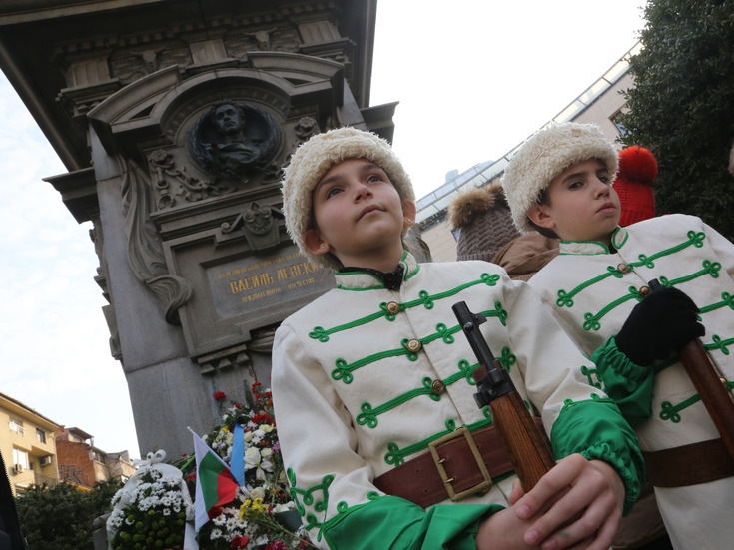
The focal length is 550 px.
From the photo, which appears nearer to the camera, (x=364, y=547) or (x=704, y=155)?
(x=364, y=547)

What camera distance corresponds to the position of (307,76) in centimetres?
677

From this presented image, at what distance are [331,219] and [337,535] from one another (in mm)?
1001

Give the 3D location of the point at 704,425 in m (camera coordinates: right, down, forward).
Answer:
(1.14, 0.51, 1.80)

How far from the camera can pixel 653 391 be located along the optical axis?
1.87 meters

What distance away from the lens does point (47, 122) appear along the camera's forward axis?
875 cm

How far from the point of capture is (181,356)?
5530 mm

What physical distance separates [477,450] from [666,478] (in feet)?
2.67

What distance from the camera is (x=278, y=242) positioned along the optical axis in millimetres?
5830

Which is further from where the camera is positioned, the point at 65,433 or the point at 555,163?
the point at 65,433

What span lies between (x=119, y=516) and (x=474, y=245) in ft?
10.3

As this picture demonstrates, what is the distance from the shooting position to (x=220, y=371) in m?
5.42

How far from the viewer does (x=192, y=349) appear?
5.41m

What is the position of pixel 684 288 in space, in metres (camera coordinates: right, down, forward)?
(1.19, 0.05, 1.99)

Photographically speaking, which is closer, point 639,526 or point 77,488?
point 639,526

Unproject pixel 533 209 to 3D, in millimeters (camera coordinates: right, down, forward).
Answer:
(736, -291, 2392)

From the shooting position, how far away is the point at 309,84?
6560 millimetres

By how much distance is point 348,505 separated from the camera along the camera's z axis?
4.58ft

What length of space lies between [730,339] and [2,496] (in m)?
2.80

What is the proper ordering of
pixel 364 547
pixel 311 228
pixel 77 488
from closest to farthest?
pixel 364 547
pixel 311 228
pixel 77 488

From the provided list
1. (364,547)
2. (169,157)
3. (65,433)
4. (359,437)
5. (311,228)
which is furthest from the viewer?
(65,433)

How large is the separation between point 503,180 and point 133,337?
14.3 feet

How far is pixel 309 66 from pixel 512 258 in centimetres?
448
